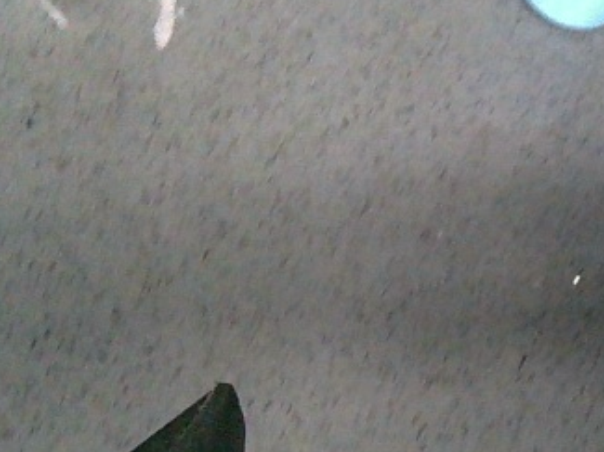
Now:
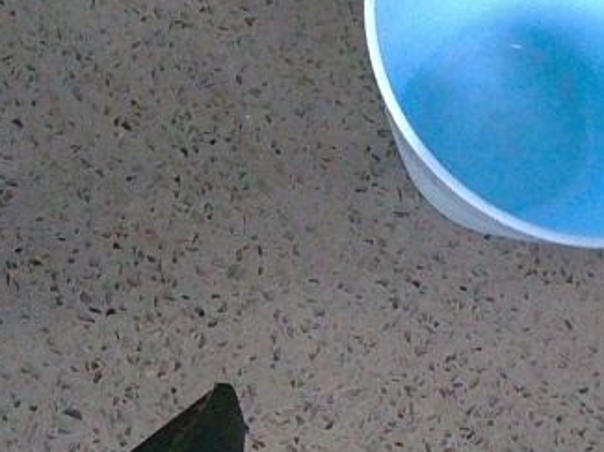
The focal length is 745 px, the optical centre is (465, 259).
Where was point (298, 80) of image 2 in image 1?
out of view
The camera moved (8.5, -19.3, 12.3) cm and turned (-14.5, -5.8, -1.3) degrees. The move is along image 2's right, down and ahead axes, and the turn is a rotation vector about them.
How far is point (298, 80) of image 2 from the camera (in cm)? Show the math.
In image 1: out of view, so can't triangulate
Depth ≈ 19.7 cm
